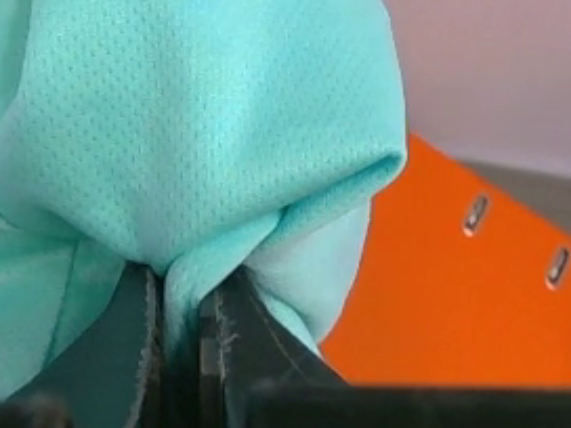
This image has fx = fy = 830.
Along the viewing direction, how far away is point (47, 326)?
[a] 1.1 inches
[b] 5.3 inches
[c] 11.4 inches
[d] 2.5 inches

b

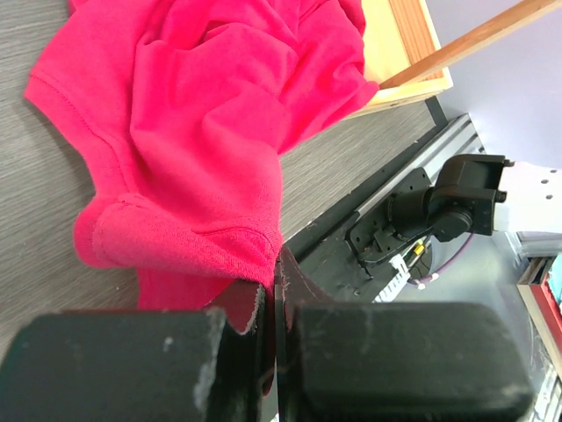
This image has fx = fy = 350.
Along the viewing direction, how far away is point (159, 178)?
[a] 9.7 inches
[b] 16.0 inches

a

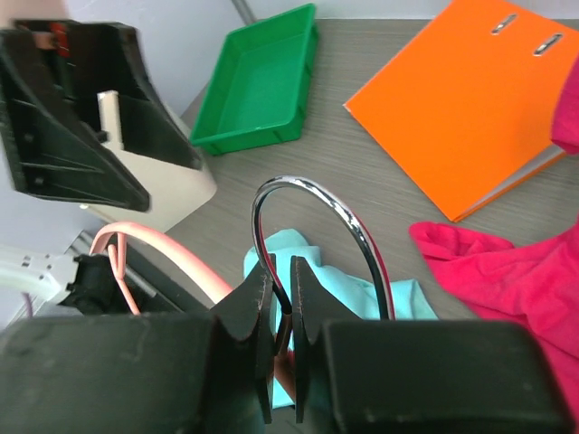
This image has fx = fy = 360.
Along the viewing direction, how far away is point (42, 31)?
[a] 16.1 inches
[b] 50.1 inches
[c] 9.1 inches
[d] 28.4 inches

c

